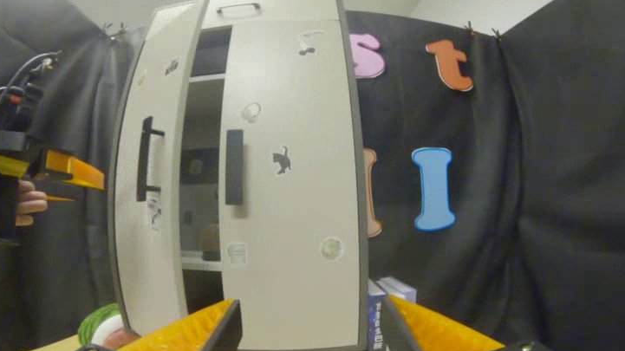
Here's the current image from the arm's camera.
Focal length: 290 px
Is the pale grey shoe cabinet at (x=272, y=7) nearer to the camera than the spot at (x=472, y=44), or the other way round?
pale grey shoe cabinet at (x=272, y=7)
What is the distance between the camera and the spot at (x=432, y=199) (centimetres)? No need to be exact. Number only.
86
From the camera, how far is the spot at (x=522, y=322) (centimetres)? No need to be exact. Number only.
78
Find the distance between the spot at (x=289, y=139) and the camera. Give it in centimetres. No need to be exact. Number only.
49
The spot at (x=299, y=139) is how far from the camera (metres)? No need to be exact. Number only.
0.49
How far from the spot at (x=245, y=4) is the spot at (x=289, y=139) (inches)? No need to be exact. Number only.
18
